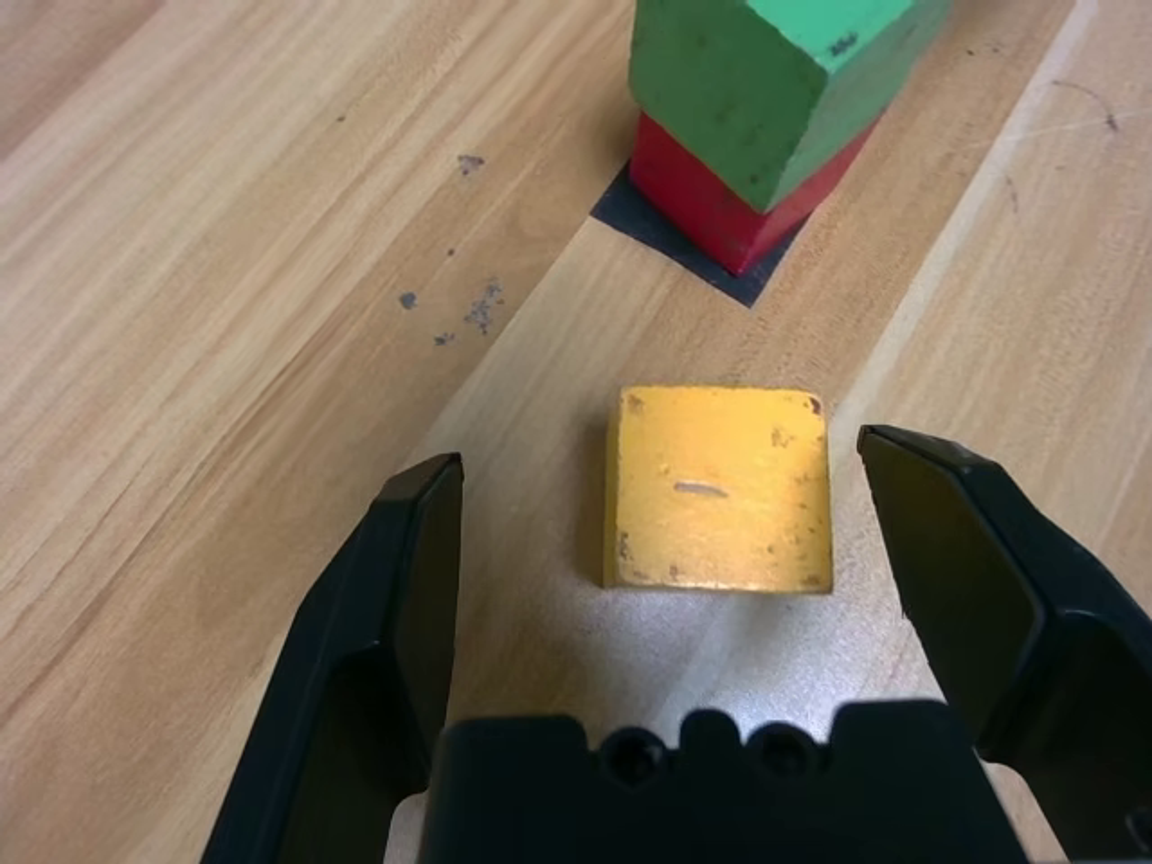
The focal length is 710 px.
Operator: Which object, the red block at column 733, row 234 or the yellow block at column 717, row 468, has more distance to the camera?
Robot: red block
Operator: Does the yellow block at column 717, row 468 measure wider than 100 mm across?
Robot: no
